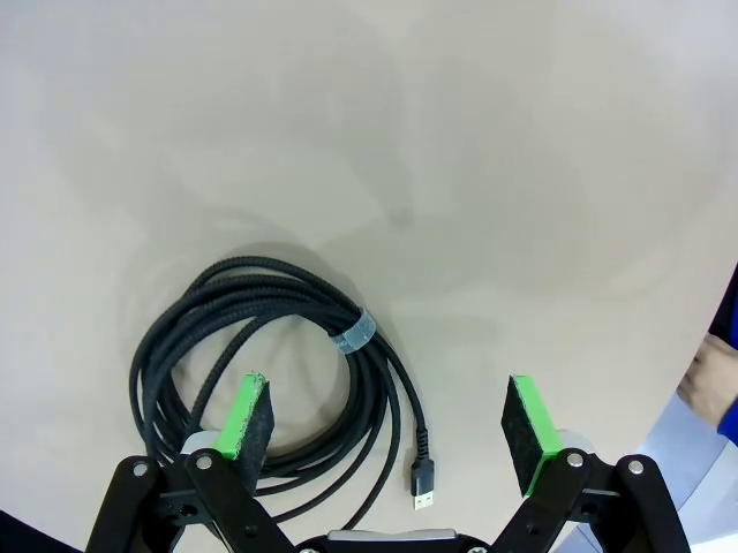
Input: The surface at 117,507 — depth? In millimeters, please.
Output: 74 mm
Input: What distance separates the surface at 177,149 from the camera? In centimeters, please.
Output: 16.0 cm
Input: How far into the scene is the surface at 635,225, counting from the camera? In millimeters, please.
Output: 212 mm
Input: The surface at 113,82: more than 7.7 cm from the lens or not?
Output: yes
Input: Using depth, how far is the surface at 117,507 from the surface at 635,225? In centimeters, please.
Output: 27.1 cm
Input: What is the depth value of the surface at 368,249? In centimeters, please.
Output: 18.8 cm
